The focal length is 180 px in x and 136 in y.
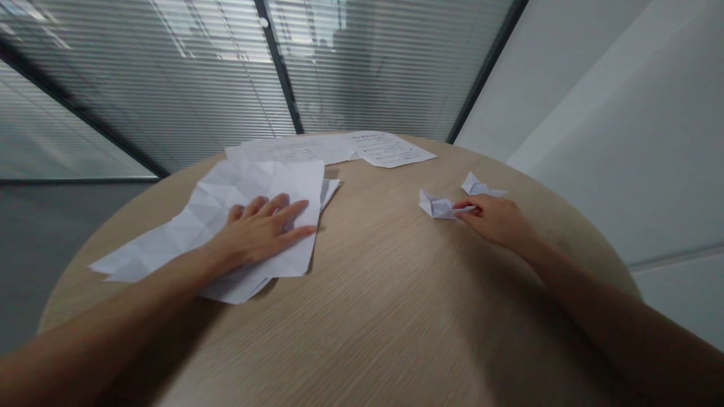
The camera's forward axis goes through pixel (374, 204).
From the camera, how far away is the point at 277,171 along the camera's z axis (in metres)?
0.36

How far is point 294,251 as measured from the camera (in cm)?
25.4

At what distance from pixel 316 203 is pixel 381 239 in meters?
0.14

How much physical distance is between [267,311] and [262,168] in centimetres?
32.7

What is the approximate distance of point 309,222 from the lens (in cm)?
29.6

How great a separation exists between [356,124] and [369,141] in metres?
0.86

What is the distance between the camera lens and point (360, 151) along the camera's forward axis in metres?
0.51

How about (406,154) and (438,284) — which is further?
(406,154)

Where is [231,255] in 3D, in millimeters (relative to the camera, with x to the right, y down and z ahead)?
(-167, 79, 211)

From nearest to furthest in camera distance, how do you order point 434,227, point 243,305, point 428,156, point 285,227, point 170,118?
point 243,305, point 285,227, point 434,227, point 428,156, point 170,118

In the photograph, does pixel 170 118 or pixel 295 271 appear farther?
pixel 170 118

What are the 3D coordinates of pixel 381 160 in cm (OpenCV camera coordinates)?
(1.7, -15.4, 47.9)

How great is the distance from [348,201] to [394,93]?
110.3cm

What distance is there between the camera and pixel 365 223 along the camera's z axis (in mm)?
311

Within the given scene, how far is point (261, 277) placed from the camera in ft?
0.72

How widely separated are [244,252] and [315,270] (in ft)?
0.30

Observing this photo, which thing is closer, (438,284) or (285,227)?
(438,284)

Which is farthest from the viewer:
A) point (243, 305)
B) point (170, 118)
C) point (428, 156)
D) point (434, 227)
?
point (170, 118)

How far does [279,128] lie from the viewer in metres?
1.13

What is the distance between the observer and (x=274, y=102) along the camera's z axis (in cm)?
99.0

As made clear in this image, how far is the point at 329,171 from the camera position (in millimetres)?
429

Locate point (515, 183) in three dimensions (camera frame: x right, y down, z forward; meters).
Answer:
(0.335, -0.067, 0.430)

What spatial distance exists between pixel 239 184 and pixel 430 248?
1.198ft
